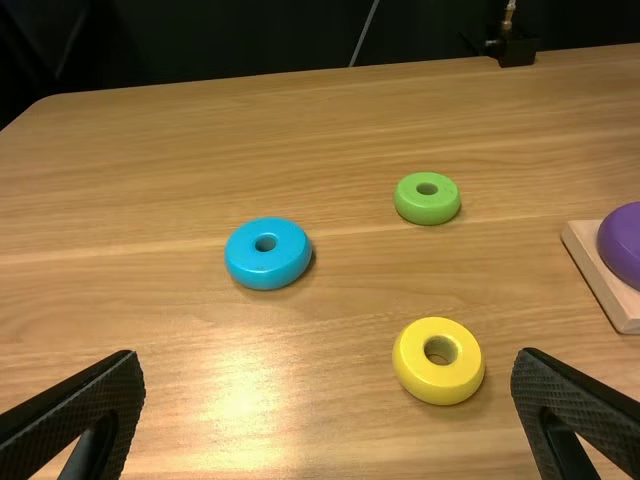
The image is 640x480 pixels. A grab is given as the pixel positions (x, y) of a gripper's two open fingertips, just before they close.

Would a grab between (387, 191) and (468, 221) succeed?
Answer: Yes

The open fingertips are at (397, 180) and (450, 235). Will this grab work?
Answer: Yes

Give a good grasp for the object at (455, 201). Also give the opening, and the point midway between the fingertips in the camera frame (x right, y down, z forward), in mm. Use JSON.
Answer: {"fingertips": [[380, 199], [472, 209]], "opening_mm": 74, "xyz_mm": [84, -28, 322]}

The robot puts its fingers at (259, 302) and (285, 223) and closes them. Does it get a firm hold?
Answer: Yes

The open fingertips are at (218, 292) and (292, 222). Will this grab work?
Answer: Yes

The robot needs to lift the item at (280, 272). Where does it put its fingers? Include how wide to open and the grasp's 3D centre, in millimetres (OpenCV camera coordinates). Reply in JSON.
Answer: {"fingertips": [[213, 273], [323, 246]], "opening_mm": 82, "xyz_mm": [-39, 16, 288]}

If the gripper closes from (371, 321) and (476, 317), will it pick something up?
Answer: No

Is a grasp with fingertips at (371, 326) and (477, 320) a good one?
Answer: No

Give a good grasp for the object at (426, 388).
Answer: [[376, 348], [500, 390]]

